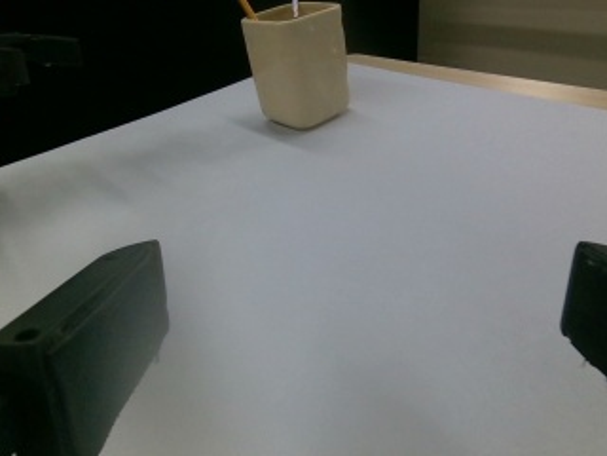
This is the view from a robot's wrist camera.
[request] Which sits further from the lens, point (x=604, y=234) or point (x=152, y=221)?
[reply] Point (x=152, y=221).
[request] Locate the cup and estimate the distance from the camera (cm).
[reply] (x=296, y=63), 39.6 cm
